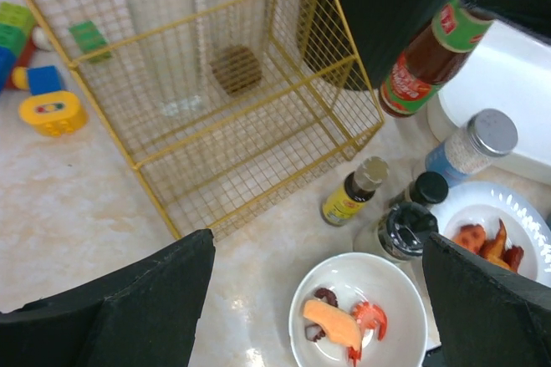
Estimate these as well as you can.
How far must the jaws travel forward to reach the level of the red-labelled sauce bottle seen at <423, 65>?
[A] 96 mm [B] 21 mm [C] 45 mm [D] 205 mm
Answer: [D]
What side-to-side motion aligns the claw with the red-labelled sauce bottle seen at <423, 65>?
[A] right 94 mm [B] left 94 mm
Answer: [A]
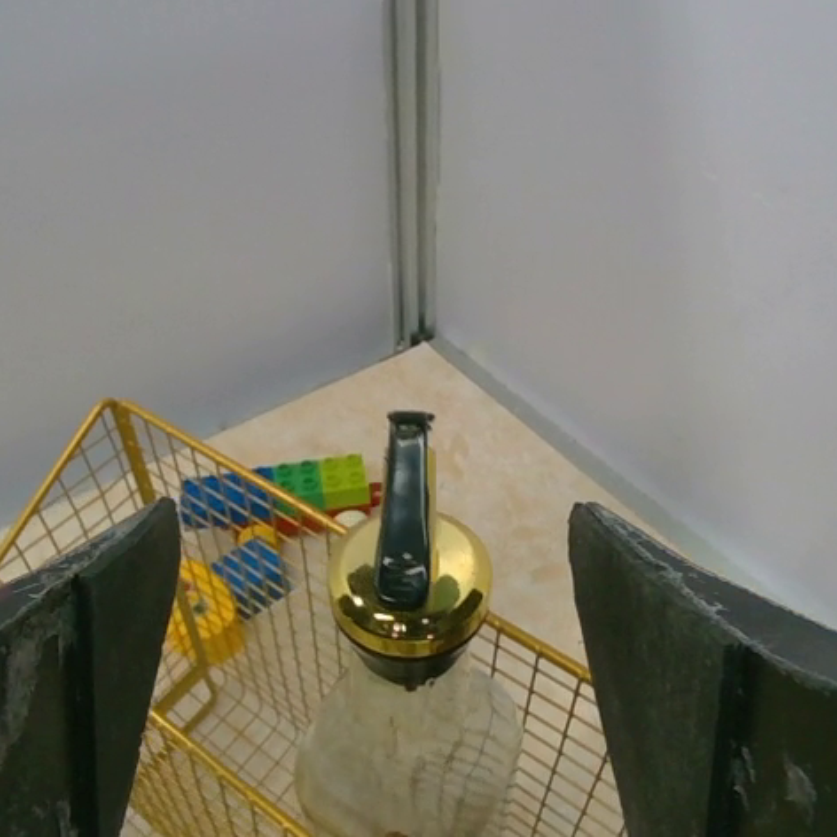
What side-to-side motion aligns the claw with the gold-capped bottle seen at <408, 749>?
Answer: right 8 mm
